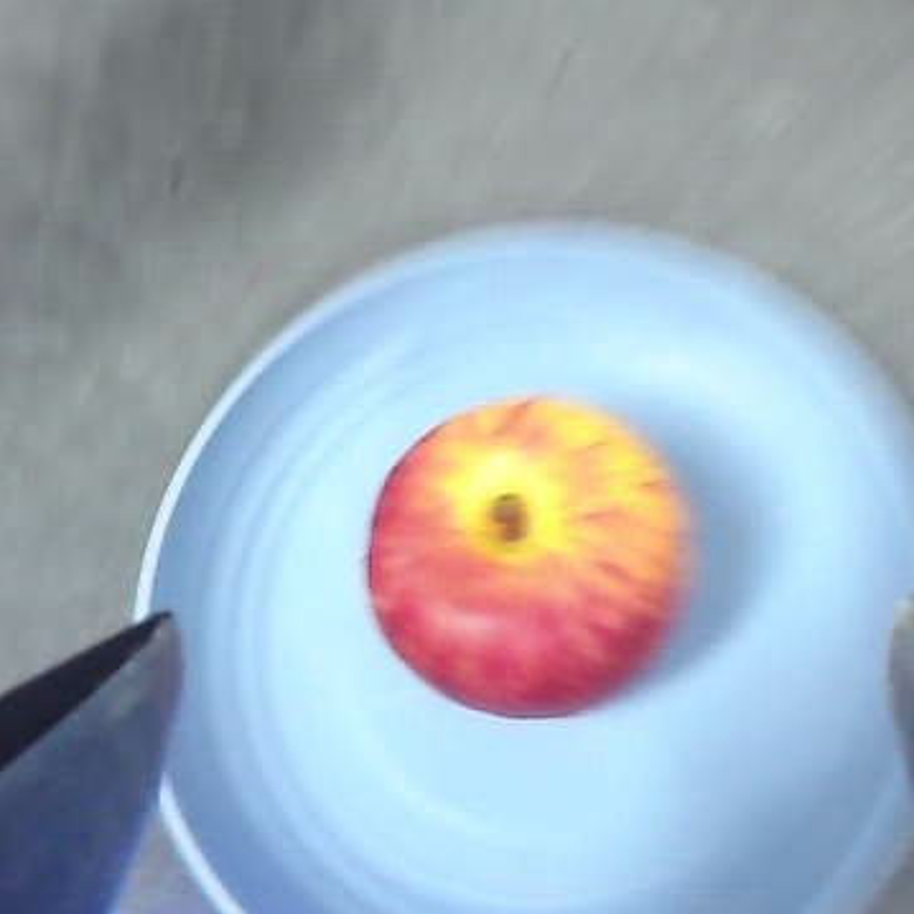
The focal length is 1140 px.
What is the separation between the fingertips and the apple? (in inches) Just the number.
4.1
